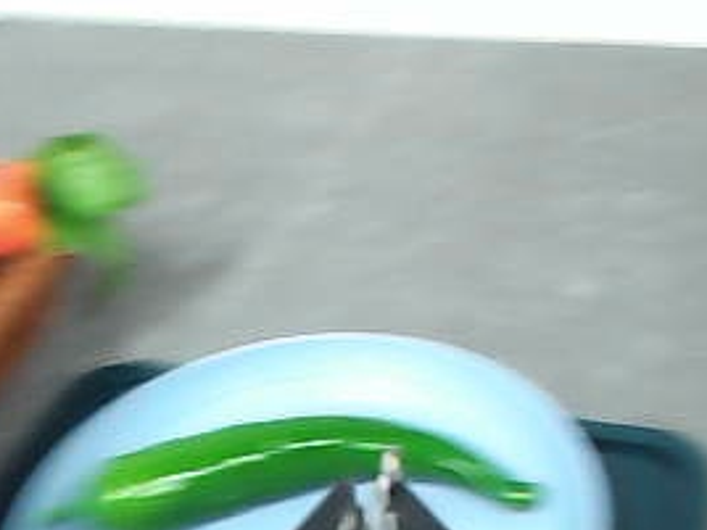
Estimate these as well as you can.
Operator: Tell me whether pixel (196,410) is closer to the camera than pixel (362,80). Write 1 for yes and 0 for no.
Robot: 1
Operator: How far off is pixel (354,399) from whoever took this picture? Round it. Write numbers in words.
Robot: Forty-six centimetres.
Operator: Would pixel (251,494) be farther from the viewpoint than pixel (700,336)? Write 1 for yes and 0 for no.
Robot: 0
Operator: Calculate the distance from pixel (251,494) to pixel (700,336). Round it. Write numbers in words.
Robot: Twenty-one centimetres.
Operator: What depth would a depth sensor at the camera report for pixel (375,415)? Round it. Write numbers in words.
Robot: Forty-six centimetres.
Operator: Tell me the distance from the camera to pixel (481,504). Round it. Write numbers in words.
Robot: Forty-two centimetres.
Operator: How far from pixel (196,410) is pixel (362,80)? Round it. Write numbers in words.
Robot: Thirty-four centimetres.
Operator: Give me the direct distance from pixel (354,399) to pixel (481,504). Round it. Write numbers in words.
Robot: Seven centimetres.
